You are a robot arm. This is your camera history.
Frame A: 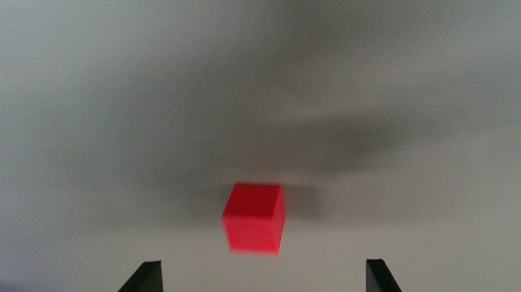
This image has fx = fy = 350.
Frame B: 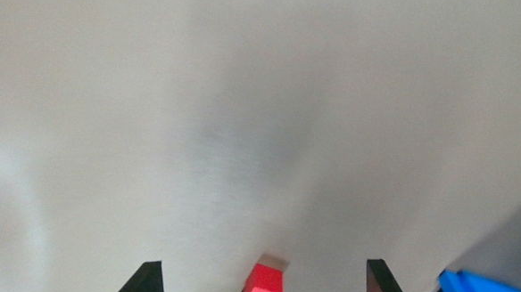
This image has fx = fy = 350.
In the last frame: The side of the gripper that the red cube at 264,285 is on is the left.
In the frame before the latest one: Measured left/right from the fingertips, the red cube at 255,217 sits 10 millimeters left.
